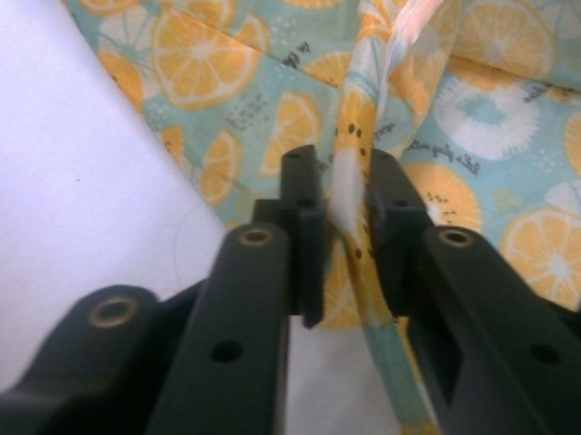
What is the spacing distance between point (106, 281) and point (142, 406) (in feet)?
0.378

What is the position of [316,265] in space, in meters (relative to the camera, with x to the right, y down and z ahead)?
(0.006, 0.011, 0.091)

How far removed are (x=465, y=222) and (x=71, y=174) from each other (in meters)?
0.174

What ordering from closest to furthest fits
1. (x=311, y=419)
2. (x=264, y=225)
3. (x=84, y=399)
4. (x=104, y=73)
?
1. (x=84, y=399)
2. (x=264, y=225)
3. (x=311, y=419)
4. (x=104, y=73)

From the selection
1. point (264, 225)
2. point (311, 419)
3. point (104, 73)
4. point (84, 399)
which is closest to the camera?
point (84, 399)

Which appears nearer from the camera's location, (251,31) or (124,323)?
(124,323)

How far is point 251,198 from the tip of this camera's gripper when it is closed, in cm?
6.1

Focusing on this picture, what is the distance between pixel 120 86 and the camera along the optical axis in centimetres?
18.9

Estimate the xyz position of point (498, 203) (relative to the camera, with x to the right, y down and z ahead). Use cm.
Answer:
(8.9, -0.6, 16.4)

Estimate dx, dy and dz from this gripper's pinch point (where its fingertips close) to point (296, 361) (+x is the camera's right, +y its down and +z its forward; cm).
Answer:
(-0.7, 5.9, 4.2)

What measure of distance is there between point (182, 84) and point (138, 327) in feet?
0.468

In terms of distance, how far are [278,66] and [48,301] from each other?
0.443ft

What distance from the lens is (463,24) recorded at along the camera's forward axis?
0.579ft

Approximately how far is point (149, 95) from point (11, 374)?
0.126 metres

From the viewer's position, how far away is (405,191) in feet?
0.311

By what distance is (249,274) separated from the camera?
0.229ft

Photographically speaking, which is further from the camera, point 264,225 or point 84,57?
point 84,57

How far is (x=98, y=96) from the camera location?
7.62 inches

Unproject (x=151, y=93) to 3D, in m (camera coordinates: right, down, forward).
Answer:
(-0.063, -0.057, 0.183)

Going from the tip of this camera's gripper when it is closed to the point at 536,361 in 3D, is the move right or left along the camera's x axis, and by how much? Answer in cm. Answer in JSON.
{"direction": "right", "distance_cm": 2.3}

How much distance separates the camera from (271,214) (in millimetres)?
97

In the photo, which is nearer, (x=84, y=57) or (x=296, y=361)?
(x=296, y=361)

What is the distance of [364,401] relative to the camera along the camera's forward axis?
0.472 feet

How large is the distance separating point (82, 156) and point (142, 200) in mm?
37

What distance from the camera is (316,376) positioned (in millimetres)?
148

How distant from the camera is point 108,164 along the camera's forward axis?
0.181m

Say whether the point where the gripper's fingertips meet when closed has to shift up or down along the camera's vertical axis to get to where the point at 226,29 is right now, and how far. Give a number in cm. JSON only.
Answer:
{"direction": "up", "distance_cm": 7.9}
